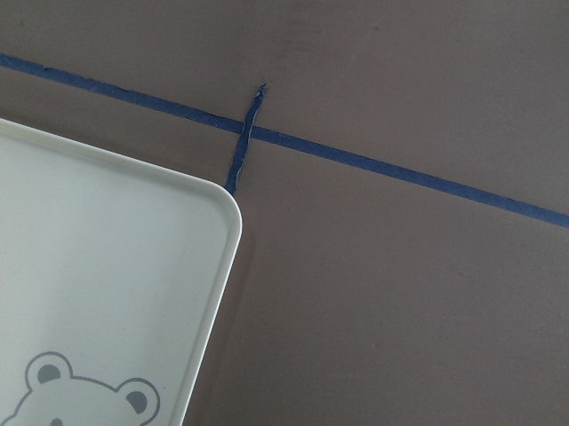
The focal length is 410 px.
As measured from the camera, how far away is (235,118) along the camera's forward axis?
0.328 metres

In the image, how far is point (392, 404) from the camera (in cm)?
31.8

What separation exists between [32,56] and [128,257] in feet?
0.584

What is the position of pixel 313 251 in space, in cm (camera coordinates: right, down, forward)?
(2.2, 2.8, 32.4)

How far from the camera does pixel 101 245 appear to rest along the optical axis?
31.6 cm

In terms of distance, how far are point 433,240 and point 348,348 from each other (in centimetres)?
10.8

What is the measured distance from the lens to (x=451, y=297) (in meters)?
0.325

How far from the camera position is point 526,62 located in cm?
34.0

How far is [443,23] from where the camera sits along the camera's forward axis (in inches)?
13.38

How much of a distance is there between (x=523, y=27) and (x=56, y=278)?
1.394ft

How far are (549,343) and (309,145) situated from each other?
247mm

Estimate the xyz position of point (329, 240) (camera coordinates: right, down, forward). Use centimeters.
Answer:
(3.5, 2.0, 32.5)

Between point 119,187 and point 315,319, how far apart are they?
0.597 ft

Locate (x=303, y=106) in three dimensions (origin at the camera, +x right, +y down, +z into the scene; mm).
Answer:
(15, -87, 331)

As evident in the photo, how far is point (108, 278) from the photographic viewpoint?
0.314 meters

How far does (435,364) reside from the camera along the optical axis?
0.321m

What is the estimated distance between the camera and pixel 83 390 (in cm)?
30.7

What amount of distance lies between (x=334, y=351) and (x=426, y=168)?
0.162 m
